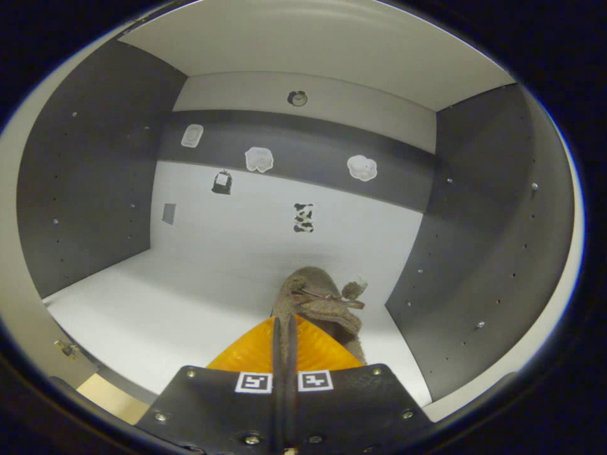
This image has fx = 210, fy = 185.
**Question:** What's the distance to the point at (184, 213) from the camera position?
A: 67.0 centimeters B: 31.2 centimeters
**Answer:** B: 31.2 centimeters

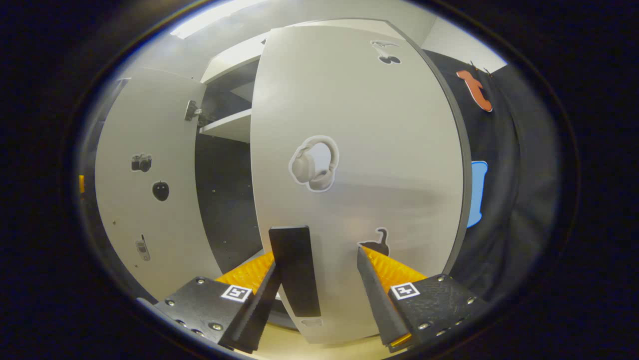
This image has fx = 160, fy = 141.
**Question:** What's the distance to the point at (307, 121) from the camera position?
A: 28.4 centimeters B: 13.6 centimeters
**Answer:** B: 13.6 centimeters

